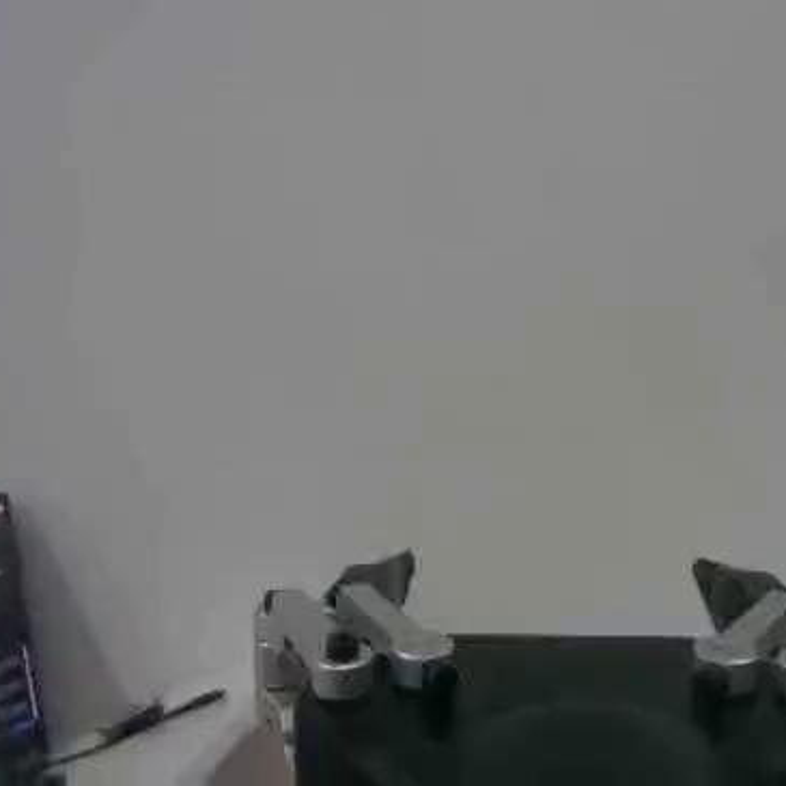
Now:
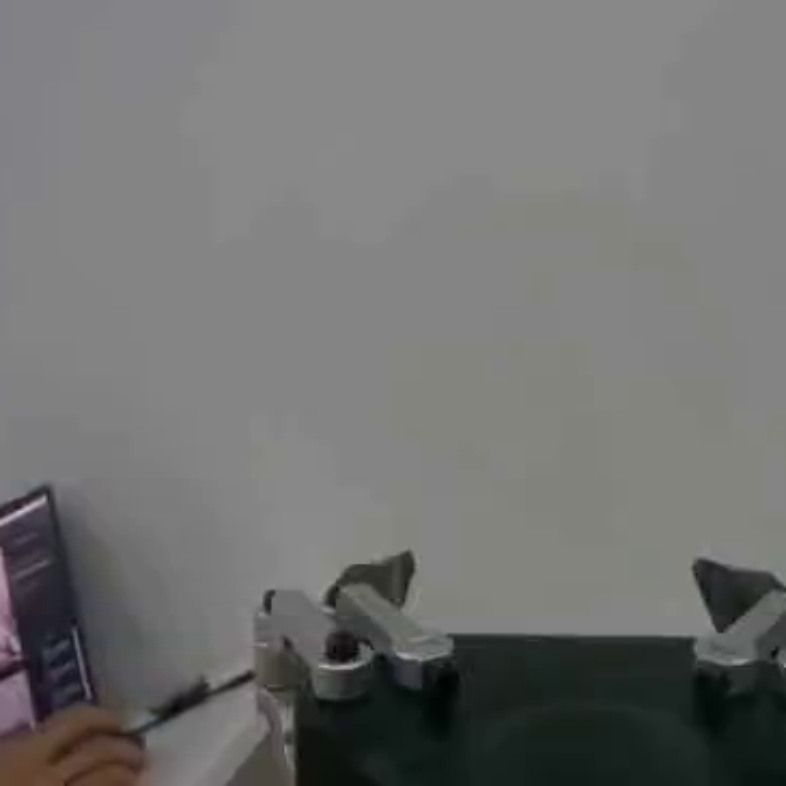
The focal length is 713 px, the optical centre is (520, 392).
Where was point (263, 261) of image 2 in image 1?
[242, 275]
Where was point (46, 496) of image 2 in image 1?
[2, 504]
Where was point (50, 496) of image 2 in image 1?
[6, 504]
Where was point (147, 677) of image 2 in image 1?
[98, 698]
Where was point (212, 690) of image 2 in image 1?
[167, 712]
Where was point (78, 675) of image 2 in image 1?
[26, 693]
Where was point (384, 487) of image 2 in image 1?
[354, 509]
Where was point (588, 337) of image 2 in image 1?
[568, 366]
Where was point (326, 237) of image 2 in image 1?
[307, 254]
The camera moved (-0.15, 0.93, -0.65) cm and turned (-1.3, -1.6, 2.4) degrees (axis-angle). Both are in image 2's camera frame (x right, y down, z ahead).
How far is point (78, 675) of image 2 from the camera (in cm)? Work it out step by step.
In image 1: (26, 693)
Lens distortion: small
Without the rotation = (26, 693) rotated by (1.3, 1.6, -2.4) degrees = (72, 688)
Disparity in y = 688 - 675 = 13 px
Pixels from centre = 688 - 392 = 296 px
Depth = (focal length × move down - pixels from centre × move ahead) / disparity = (713 × 0.93 - 296 × (-0.65)) / 13 = (663.09 - (-192.4)) / 13 = 855.49 / 13 = 65.8 cm
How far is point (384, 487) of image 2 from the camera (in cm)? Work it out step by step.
In image 1: (354, 509)
Lens distortion: small
Without the rotation = (354, 509) rotated by (1.3, 1.6, -2.4) degrees = (380, 498)
Disparity in y = 498 - 487 = 11 px
Pixels from centre = 498 - 392 = 106 px
Depth = (focal length × move down - pixels from centre × move ahead) / disparity = (713 × 0.93 - 106 × (-0.65)) / 11 = (663.09 - (-68.9)) / 11 = 731.99 / 11 = 66.5 cm
